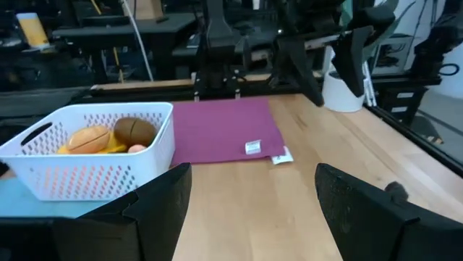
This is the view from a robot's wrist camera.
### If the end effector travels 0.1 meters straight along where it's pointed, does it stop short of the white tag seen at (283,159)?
yep

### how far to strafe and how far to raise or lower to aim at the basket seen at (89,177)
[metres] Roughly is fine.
left 0.19 meters, down 0.09 meters

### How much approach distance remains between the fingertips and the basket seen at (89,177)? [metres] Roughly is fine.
0.15 meters

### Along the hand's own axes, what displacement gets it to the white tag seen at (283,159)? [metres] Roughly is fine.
right 0.07 meters, down 0.12 meters, forward 0.25 meters

